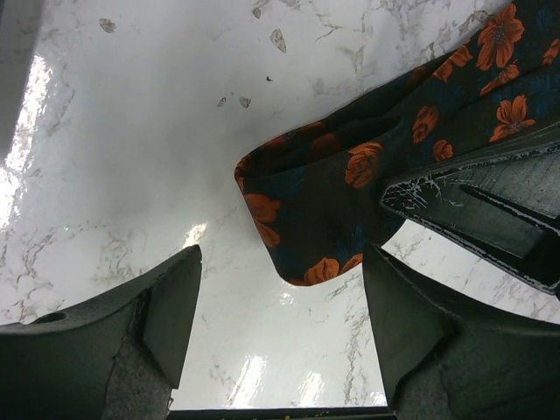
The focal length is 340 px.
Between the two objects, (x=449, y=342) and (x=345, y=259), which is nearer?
(x=449, y=342)

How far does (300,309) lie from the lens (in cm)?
22.6

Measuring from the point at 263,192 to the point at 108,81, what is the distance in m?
0.079

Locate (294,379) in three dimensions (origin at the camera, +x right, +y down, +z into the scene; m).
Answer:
(0.007, 0.120, 0.244)

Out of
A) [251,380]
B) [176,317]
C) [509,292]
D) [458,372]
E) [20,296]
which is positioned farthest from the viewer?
[509,292]

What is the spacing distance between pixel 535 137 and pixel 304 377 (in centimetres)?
20.6

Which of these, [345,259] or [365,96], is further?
[365,96]

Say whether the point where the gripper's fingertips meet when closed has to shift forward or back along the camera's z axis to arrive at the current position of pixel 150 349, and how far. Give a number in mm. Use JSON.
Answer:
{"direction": "back", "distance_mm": 58}

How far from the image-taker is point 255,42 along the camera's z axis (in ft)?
0.528

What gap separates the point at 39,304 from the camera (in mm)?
156

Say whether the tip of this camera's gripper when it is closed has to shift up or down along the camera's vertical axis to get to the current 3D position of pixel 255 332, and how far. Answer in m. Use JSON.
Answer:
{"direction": "down", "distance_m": 0.058}

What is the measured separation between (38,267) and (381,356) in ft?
0.490

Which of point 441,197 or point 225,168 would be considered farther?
point 225,168

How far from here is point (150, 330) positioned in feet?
0.299

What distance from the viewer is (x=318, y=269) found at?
0.161 metres

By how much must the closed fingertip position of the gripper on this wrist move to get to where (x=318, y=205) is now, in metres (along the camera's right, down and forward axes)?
(0.016, -0.021, 0.000)

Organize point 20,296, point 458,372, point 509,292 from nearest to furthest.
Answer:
1. point 458,372
2. point 20,296
3. point 509,292

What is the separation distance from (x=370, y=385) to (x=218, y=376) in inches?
5.53

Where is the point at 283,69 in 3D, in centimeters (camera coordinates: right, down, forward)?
(-0.1, -7.1, 17.1)

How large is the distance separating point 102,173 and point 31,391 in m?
0.114

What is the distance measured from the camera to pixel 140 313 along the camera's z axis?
8.6 cm

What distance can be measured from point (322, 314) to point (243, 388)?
0.235ft

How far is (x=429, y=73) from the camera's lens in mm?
202

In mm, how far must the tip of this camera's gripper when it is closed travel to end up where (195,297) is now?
40

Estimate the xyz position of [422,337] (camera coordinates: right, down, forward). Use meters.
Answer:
(0.034, 0.031, 0.084)

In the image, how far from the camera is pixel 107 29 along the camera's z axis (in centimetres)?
13.5

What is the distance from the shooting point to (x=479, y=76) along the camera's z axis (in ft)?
0.692
